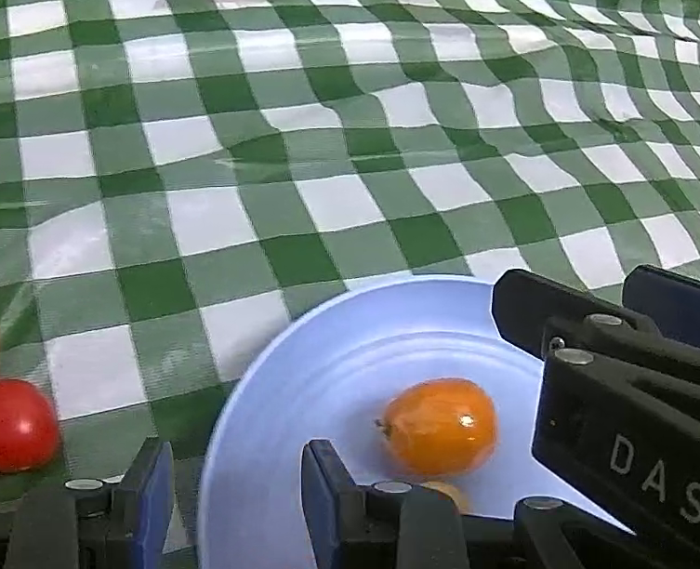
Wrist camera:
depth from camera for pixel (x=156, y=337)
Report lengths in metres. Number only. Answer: 0.251
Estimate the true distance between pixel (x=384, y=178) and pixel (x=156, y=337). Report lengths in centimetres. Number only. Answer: 13.9
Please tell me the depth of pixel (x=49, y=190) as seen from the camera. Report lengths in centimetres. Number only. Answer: 27.9
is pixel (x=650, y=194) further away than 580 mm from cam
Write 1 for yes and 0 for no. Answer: 0
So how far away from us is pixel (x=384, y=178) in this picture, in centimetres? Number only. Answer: 33.1
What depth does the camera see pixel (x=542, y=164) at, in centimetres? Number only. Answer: 37.2
